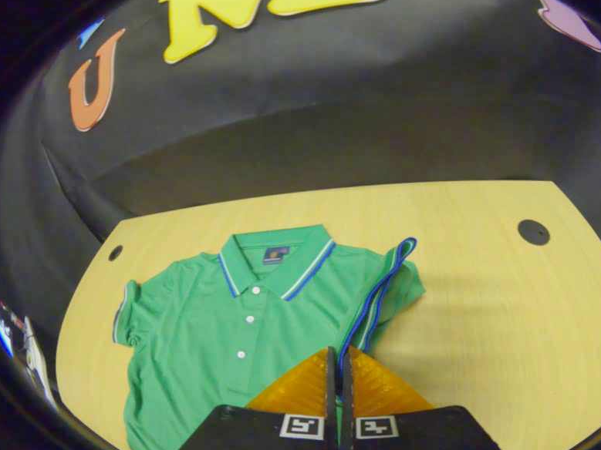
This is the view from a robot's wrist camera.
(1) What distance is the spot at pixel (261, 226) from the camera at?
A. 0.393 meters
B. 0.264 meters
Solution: A
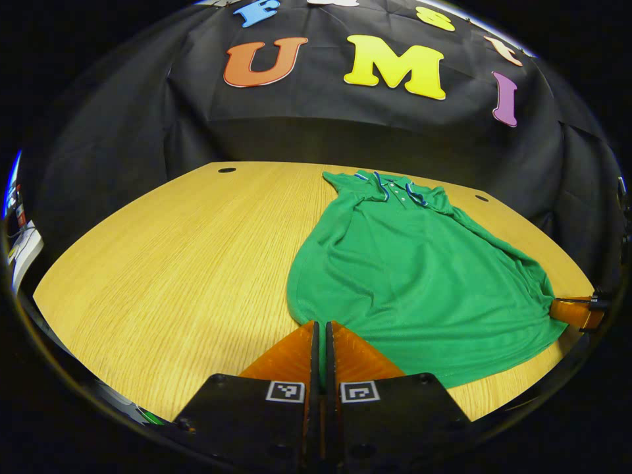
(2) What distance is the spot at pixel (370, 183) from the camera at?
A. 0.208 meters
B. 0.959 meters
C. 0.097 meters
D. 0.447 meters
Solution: D
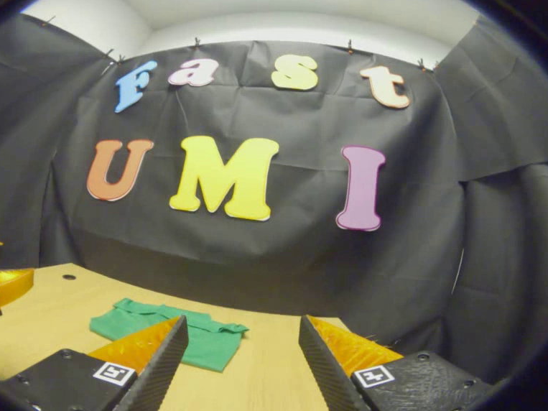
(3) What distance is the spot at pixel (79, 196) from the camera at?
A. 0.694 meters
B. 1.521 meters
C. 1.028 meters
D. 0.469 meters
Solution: A
